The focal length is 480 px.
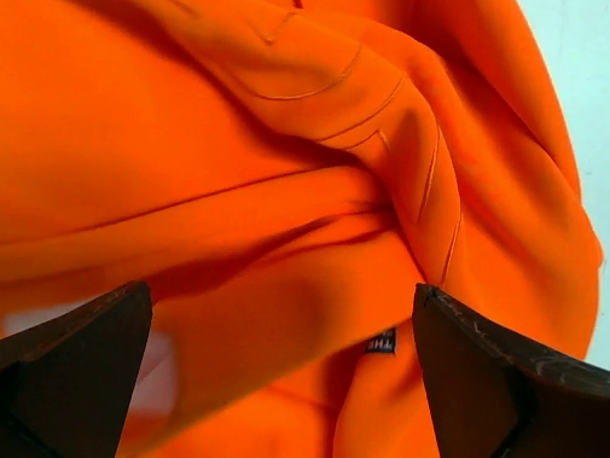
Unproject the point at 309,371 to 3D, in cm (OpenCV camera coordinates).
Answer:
(0.3, 9.6, 31.6)

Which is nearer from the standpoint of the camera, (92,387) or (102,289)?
(92,387)

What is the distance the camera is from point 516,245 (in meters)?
0.254

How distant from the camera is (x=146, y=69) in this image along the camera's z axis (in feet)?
0.685

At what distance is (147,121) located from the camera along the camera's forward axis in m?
0.214

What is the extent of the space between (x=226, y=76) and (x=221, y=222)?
6.6cm

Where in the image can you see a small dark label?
[381, 341]

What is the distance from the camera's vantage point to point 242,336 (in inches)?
8.33

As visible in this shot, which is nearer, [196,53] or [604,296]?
[196,53]

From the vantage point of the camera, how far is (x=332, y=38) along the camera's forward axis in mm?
183

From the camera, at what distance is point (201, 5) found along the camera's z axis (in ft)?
0.562

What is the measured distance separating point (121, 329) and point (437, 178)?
150 mm

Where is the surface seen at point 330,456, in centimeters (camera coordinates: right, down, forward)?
(1.8, 16.0, 32.9)

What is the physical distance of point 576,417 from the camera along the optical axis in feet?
0.200

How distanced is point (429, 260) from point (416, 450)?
16.6cm

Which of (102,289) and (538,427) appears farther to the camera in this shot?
(102,289)

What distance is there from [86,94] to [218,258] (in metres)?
0.092

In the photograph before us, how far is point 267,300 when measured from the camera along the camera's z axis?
216 millimetres
